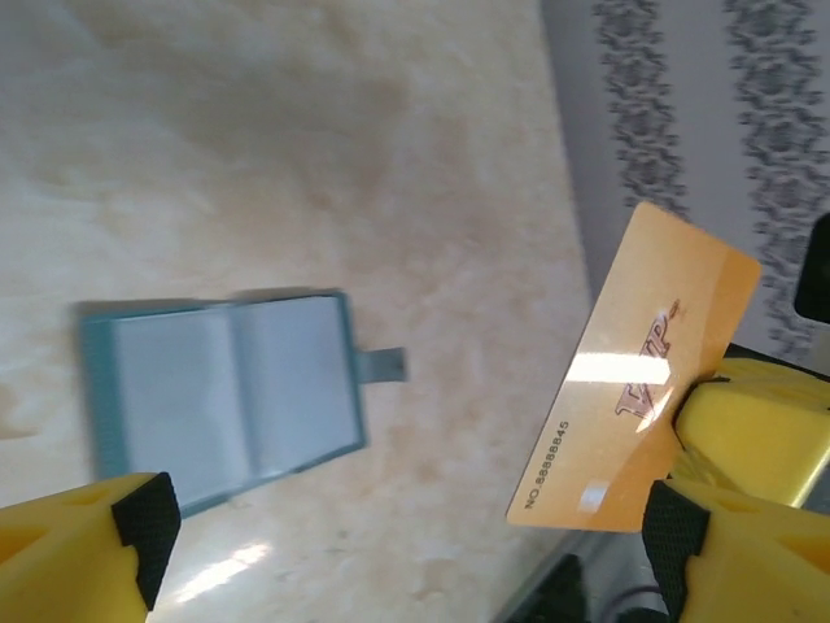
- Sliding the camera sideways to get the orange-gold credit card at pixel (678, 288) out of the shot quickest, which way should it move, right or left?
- Left.
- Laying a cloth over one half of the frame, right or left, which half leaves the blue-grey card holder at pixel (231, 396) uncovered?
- Right.
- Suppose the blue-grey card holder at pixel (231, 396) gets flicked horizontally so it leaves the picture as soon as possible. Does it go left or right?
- Left.
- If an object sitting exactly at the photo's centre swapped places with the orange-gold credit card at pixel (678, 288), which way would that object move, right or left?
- Right.
